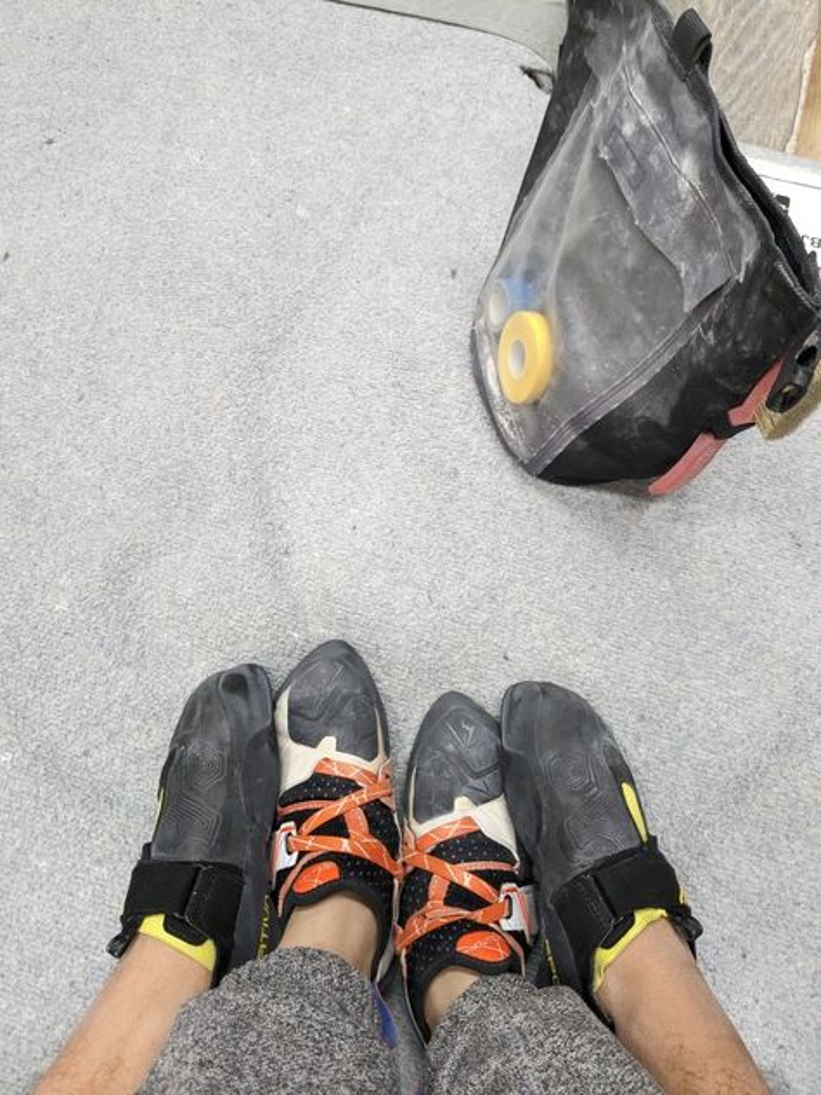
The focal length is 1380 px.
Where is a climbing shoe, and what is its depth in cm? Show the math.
Pixel: (459, 856)
Endpoints: (428, 1036), (456, 693)
Apparent size = sqrt((456 - 428)^2 + (1036 - 693)^2) = 344 px
Real size: about 21.4 cm
Depth = focal length * real size / apparent size = 1380 * 21.4 / 344 = 85.8 cm
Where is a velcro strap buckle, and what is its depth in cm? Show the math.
Pixel: (619, 900)
Endpoints: (562, 922), (676, 877)
Apparent size = sqrt((676 - 562)^2 + (922 - 877)^2) = 123 px
Real size: about 7.3 cm
Depth = focal length * real size / apparent size = 1380 * 7.3 / 123 = 81.9 cm
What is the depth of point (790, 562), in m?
0.922
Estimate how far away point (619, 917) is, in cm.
80.8
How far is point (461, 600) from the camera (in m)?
0.905
